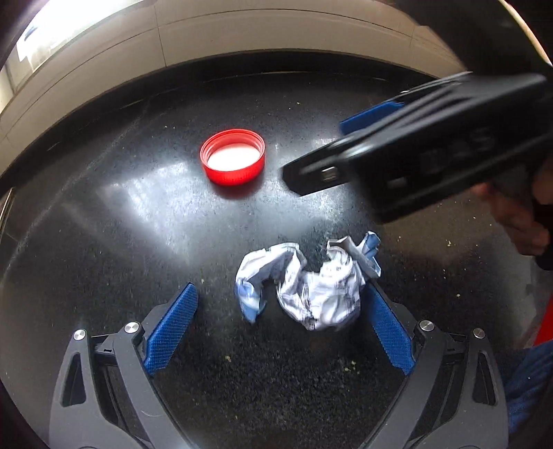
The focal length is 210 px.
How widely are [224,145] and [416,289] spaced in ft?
0.597

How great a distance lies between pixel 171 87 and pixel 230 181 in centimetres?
24.1

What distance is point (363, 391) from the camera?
0.085m

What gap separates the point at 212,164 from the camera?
0.155 metres

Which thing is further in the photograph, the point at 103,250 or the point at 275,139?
the point at 275,139

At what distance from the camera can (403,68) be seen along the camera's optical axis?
0.914 feet

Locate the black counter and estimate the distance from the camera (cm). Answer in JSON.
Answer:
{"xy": [103, 225], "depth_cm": 13.2}

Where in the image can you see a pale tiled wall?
(241, 31)

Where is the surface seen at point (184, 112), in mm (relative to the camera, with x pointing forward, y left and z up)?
(208, 110, 132)

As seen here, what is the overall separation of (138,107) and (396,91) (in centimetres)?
42.2

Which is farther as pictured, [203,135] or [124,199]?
[203,135]

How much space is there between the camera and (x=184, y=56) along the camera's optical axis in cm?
22.0

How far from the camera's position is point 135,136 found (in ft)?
0.624

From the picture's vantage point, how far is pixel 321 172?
0.289 feet

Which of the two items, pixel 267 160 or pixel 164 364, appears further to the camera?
pixel 267 160

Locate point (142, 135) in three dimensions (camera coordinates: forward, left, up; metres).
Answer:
(0.189, 0.152, 0.101)

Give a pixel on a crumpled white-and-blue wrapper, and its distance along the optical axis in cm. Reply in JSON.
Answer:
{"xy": [311, 286], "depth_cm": 9.4}

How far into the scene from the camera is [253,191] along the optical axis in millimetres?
150

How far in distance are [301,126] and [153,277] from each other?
0.182 meters

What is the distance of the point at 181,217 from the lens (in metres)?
0.138
